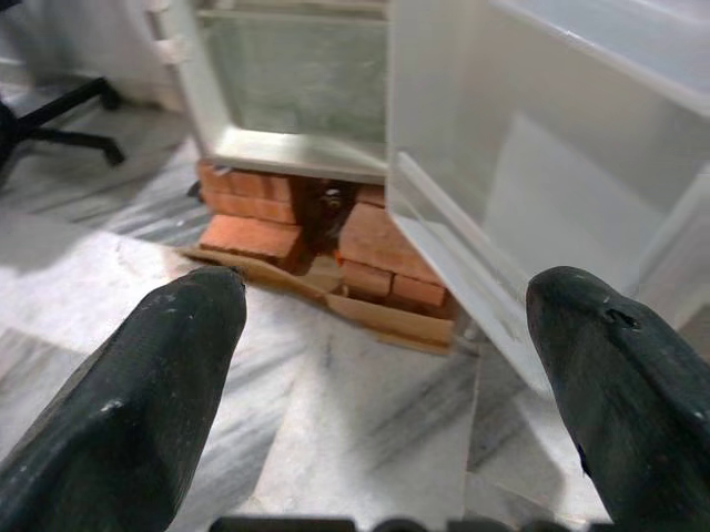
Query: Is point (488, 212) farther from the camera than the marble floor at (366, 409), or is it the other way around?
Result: the marble floor at (366, 409)
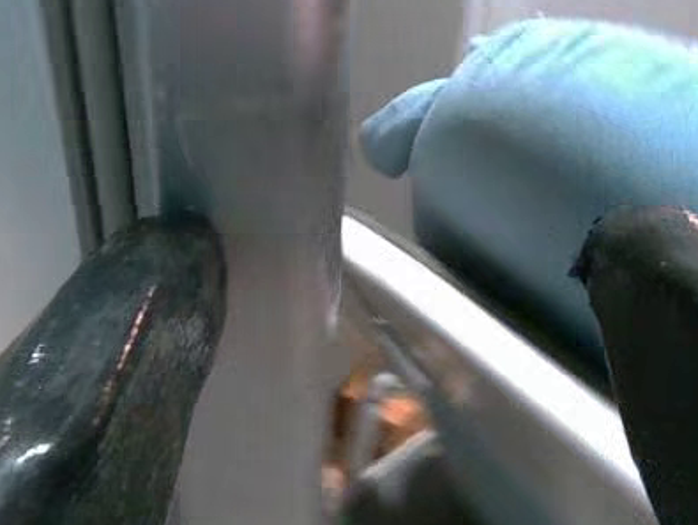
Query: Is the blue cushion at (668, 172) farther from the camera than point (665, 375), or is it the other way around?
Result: the blue cushion at (668, 172)
